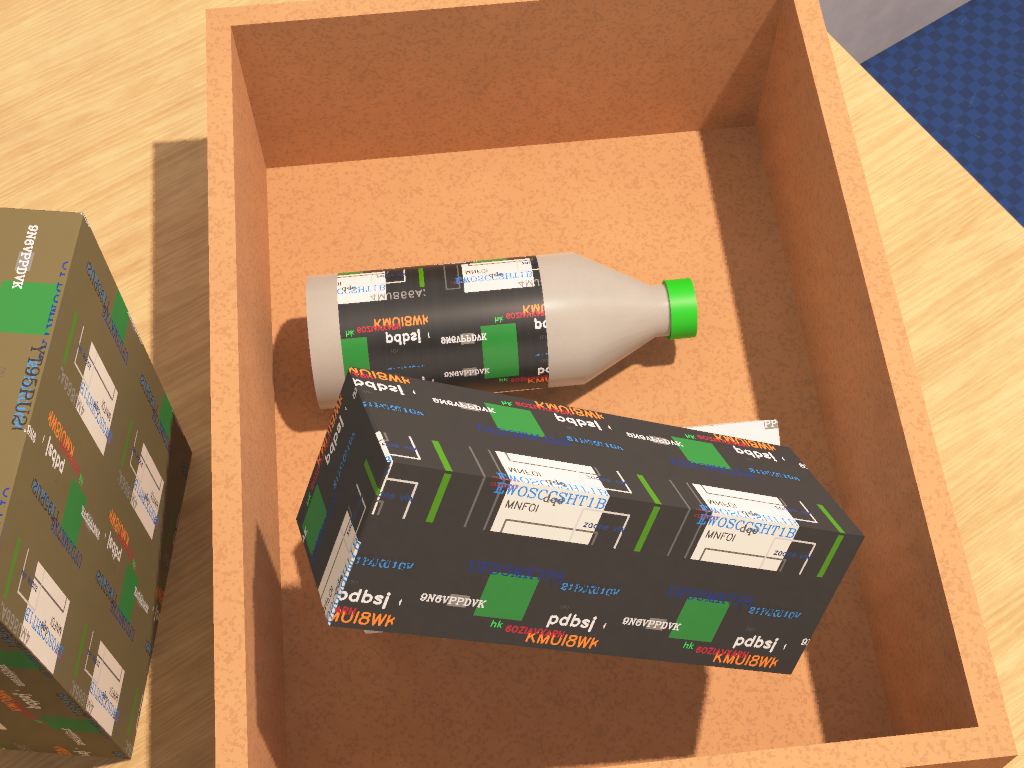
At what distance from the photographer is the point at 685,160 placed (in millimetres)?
831

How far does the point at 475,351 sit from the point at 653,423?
5.69 inches

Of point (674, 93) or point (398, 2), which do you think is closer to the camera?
point (398, 2)

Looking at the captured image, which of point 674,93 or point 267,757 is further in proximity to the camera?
point 674,93

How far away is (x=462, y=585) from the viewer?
52.1 cm

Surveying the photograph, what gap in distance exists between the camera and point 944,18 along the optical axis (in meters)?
2.060

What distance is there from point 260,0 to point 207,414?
277mm

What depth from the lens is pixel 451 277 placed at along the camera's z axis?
720 mm

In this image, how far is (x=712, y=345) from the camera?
77.6 cm

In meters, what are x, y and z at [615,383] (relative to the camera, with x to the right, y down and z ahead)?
(0.053, 0.000, 0.766)

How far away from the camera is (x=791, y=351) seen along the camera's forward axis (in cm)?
77.4

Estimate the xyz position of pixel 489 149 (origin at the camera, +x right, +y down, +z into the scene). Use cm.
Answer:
(-1.3, -13.2, 83.5)

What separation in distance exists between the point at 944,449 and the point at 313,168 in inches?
14.60

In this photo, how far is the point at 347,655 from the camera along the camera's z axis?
699 mm

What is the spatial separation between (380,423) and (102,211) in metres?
0.377

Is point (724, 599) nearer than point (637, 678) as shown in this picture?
Yes

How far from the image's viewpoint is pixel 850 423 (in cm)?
70.3
